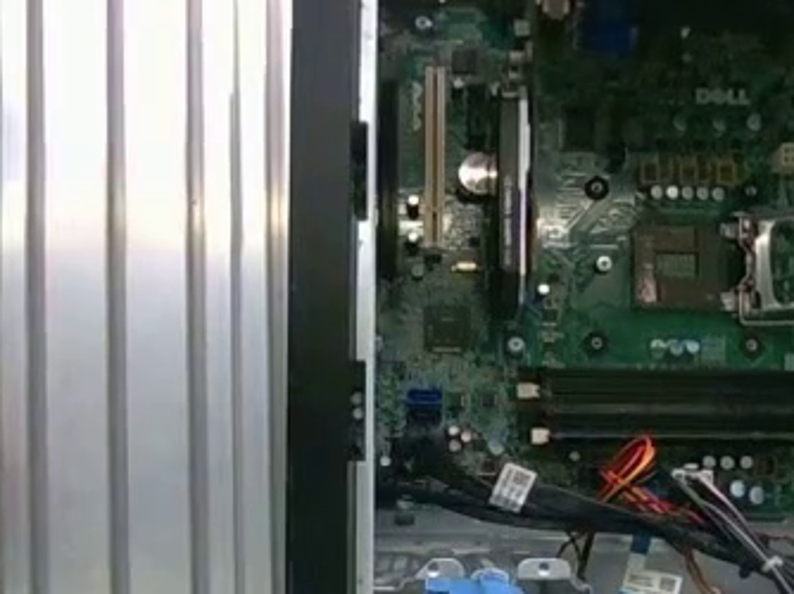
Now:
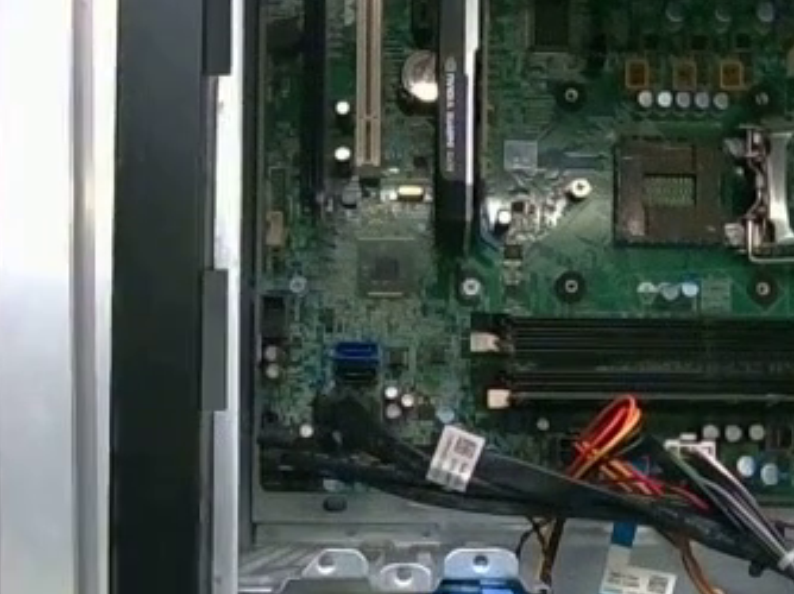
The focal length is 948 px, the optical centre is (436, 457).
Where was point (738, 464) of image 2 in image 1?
[731, 488]
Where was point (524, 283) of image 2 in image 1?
[558, 341]
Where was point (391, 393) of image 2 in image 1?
[452, 430]
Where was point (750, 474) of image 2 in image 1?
[740, 495]
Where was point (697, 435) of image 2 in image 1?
[698, 465]
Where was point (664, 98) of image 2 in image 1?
[672, 191]
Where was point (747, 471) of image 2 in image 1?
[739, 493]
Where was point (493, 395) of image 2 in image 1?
[535, 433]
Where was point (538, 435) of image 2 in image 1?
[570, 464]
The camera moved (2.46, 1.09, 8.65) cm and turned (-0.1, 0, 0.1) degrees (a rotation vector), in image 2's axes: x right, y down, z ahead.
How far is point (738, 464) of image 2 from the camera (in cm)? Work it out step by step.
Match in image 1: (731, 488)
Lens distortion: small
Without the rotation = (731, 488) rotated by (0.1, 0, -0.1) degrees = (731, 486)
Disparity in y = 486 - 464 = 22 px
Pixels from centre = 486 - 457 = 29 px
Depth = (focal length × move down - pixels from centre × move ahead) / disparity = (948 × 1.09 - 29 × 8.65) / 22 = (1033.32 - 250.85) / 22 = 782.47 / 22 = 35.6 cm
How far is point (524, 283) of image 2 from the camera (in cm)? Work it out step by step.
Match in image 1: (558, 341)
Lens distortion: small
Without the rotation = (558, 341) rotated by (0.1, 0, -0.1) degrees = (558, 339)
Disparity in y = 339 - 283 = 56 px
Pixels from centre = 339 - 457 = -118 px
Depth = (focal length × move down - pixels from centre × move ahead) / disparity = (948 × 1.09 - (-118) × 8.65) / 56 = (1033.32 - (-1020.7)) / 56 = 2054.02 / 56 = 36.7 cm
